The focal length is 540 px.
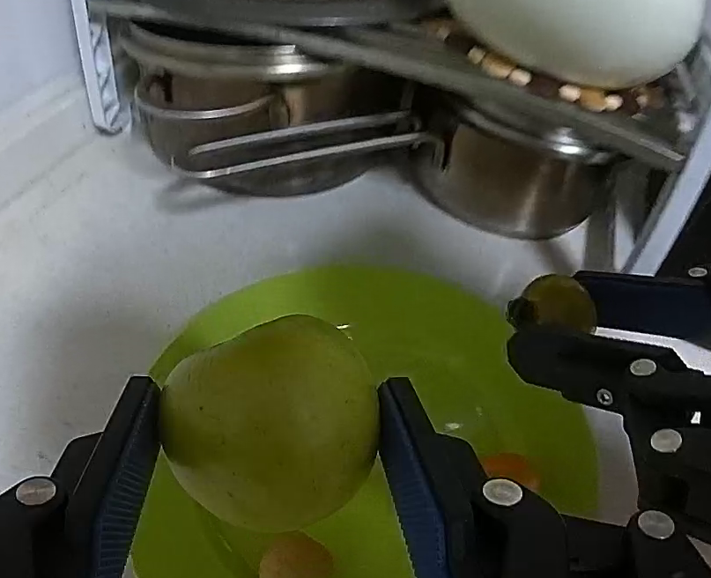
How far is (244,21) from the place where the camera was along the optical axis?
0.266m

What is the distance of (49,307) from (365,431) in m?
0.253

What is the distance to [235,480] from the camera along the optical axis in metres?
0.095

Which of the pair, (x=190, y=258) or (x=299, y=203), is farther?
(x=299, y=203)

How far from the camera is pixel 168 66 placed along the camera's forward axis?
0.913 feet

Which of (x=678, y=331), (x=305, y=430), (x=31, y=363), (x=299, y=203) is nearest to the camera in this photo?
(x=305, y=430)

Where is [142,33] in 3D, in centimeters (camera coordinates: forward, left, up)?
(28.2, 12.5, 15.4)

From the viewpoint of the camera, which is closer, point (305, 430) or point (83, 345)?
point (305, 430)

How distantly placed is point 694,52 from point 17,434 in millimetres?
409

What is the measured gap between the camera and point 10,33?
28.4 cm

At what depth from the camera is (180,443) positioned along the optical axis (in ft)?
0.327

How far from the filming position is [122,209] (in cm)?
34.4

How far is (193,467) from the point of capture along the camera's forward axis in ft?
0.323

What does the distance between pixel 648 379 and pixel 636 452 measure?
2.1 cm

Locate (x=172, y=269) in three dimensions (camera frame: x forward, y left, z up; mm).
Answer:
(314, 110, 11)

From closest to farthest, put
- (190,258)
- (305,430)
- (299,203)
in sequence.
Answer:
(305,430) < (190,258) < (299,203)

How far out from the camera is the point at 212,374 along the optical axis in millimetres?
101

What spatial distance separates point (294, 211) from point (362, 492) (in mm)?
196

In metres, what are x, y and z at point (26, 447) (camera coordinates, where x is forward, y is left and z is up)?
(0.225, 0.159, -0.082)

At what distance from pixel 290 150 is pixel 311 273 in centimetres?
7.0

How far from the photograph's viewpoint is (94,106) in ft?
1.184

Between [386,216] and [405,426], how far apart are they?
279mm

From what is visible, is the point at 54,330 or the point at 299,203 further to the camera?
the point at 299,203
